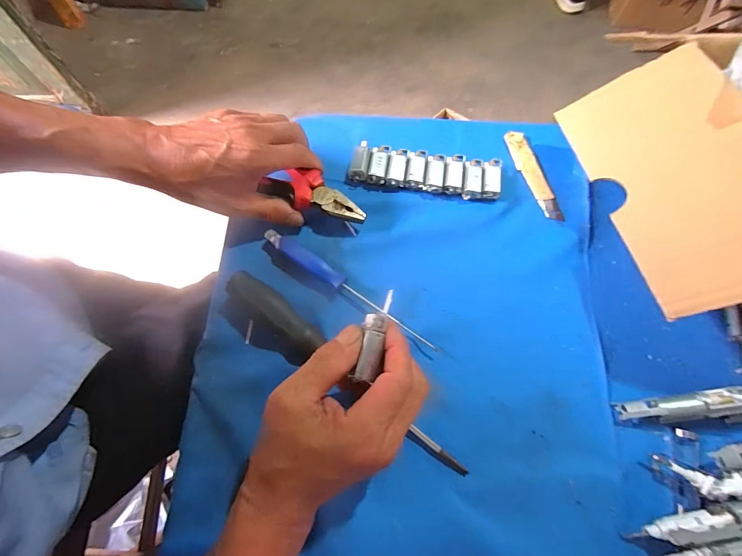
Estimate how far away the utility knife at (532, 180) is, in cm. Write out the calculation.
Edge pixels: (510, 131), (554, 220)
Physical size parallel to the image plane ≈ 11.0 cm
Size in the image = √((554 − 510)² + (220 − 131)²) = 99 px
Focal length ≈ 350 px
Depth = focal length × physical size / size in the image = 350 × 11.0 / 99 = 38.9 cm
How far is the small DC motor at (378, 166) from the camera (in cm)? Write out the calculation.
Edge pixels: (381, 146), (375, 185)
Physical size parallel to the image plane ≈ 4.3 cm
Size in the image = √((381 − 375)² + (185 − 146)²) = 39 px
Depth = focal length × physical size / size in the image = 350 × 4.3 / 39 = 38.6 cm
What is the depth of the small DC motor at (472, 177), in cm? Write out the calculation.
Edge pixels: (475, 159), (471, 199)
Physical size parallel to the image plane ≈ 4.3 cm
Size in the image = √((475 − 471)² + (199 − 159)²) = 40 px
Depth = focal length × physical size / size in the image = 350 × 4.3 / 40 = 37.6 cm
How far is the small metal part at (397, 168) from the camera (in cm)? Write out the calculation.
Edge pixels: (400, 149), (394, 187)
Physical size parallel to the image plane ≈ 4.2 cm
Size in the image = √((400 − 394)² + (187 − 149)²) = 38 px
Depth = focal length × physical size / size in the image = 350 × 4.2 / 38 = 38.7 cm
